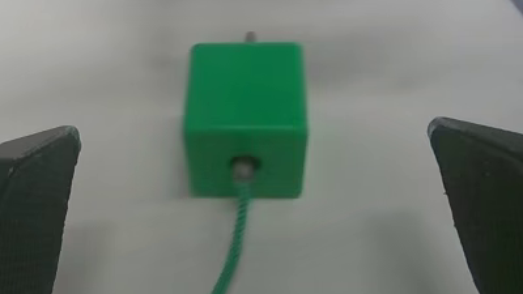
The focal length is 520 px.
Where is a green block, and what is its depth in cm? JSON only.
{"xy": [245, 94], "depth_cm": 12.3}
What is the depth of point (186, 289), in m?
0.12
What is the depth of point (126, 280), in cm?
11.7
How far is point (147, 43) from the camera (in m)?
0.17
